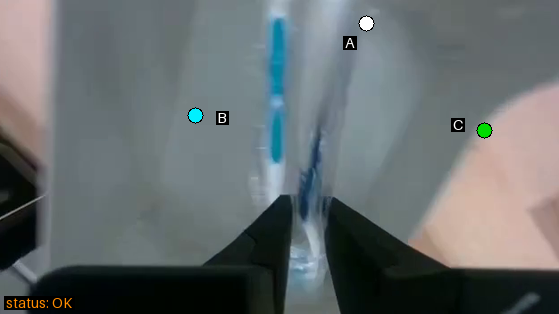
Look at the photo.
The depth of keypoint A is 142 millimeters.
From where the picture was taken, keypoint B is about 169 millimeters away.
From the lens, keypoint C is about 154 millimeters away.
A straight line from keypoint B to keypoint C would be 160 millimeters long.
